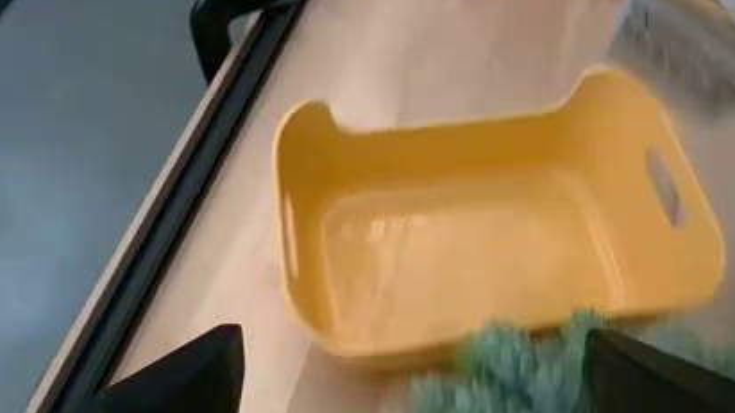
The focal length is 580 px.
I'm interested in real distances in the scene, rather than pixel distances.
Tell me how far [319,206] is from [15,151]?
1.401 metres

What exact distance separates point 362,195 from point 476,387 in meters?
0.181

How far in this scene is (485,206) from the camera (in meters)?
0.366

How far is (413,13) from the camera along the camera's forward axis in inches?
18.18

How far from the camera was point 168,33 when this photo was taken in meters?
1.672

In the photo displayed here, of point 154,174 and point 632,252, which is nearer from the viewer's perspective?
point 632,252

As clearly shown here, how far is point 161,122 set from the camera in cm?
150.7

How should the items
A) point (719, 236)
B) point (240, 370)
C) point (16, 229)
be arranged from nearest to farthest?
point (240, 370)
point (719, 236)
point (16, 229)

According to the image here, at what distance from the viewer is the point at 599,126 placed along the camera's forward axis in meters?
0.342

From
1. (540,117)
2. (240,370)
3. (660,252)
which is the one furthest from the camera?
(540,117)

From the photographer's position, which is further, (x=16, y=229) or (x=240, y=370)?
(x=16, y=229)

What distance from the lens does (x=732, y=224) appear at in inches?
14.44

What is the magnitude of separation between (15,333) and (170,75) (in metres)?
0.772

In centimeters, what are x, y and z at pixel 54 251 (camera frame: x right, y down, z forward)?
(-72.3, 10.3, 130.2)

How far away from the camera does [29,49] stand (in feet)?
5.350

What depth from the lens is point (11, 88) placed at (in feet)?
5.098

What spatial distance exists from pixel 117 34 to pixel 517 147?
160.0 cm

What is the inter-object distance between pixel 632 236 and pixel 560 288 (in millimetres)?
49

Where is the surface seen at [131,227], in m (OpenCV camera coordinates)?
(-0.144, 0.013, 0.348)

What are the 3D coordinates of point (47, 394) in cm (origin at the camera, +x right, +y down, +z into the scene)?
(-16.8, 9.8, 28.9)

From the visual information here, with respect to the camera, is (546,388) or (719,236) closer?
(546,388)

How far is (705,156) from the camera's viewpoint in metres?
0.393

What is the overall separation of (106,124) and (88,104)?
0.291 ft
